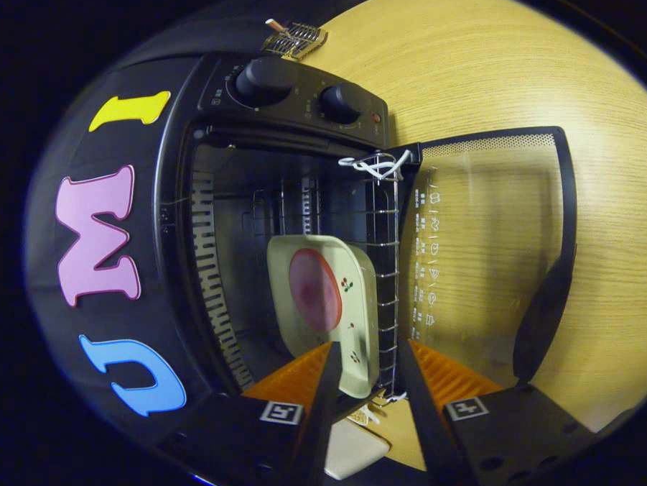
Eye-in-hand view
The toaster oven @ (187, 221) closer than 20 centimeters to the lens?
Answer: Yes.
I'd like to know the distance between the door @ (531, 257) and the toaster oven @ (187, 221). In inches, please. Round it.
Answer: Looks like 9 inches.
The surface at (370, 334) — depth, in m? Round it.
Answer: 0.15 meters or so.
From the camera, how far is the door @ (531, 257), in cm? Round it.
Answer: Somewhere near 12 centimeters.
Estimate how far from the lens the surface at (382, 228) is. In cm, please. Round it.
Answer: 16 centimeters, roughly.
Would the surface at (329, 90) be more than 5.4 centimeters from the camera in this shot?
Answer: Yes.
